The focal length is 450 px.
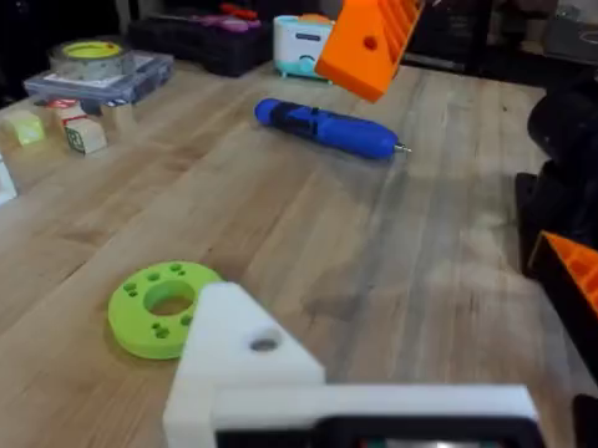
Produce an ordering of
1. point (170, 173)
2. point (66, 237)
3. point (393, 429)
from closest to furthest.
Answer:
point (393, 429) → point (66, 237) → point (170, 173)

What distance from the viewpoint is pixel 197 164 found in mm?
559

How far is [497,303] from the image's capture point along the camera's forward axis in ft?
1.278

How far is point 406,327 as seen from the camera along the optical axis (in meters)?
0.363

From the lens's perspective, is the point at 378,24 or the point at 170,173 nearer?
the point at 378,24

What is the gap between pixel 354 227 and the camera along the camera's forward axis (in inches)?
18.57

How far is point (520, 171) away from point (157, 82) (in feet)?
1.851

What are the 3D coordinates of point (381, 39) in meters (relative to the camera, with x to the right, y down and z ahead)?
(0.043, -0.095, 0.233)

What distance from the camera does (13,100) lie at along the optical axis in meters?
2.545

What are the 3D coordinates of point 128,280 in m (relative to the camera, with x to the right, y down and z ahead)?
(-0.135, 0.045, 0.369)

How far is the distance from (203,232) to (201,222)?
17 millimetres

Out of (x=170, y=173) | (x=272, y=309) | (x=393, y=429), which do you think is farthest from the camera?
(x=170, y=173)

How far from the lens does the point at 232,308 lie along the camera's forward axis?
0.568 ft

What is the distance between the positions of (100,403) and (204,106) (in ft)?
1.633

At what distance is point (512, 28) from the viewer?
1.840 meters

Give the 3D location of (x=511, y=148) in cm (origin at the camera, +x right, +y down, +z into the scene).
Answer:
(30.6, -10.8, 63.8)

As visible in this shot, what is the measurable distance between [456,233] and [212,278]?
257mm

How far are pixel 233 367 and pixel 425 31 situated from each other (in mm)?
1854

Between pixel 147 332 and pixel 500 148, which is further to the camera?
pixel 500 148

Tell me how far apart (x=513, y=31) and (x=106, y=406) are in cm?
206.2

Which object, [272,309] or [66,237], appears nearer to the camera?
[272,309]

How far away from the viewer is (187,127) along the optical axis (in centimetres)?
64.0

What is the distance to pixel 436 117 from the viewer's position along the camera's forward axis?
716 millimetres
